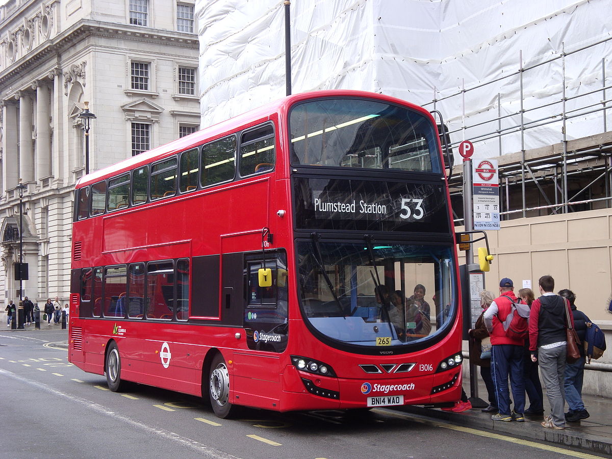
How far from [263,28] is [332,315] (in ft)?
61.3

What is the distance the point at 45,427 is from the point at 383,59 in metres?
13.6

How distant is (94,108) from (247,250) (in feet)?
140

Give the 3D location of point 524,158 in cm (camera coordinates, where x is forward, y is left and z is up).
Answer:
(1492, -398, 130)

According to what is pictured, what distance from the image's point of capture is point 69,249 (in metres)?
54.7

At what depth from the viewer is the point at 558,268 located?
14.0 metres

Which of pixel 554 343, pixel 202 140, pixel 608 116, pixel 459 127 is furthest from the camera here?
pixel 459 127

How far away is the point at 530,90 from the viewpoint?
58.7 ft

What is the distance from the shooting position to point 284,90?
25.1 metres

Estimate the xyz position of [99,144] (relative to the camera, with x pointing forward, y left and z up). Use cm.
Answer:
(5094, 1283, 528)

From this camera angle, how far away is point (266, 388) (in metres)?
10.0

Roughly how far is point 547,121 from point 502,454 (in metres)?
10.5

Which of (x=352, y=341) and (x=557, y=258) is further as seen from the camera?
(x=557, y=258)

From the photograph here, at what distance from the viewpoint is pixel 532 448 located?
884 cm

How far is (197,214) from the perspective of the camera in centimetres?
1224

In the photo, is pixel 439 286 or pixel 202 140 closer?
pixel 439 286

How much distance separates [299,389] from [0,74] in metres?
62.1

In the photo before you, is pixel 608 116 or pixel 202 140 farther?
pixel 608 116

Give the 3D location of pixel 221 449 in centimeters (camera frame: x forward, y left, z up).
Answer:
(894, 92, -240)

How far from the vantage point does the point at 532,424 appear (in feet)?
31.5

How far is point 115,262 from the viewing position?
50.4 ft

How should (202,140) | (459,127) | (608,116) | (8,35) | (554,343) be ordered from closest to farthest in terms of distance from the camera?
(554,343) < (202,140) < (608,116) < (459,127) < (8,35)

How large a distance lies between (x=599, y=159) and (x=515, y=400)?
6311mm
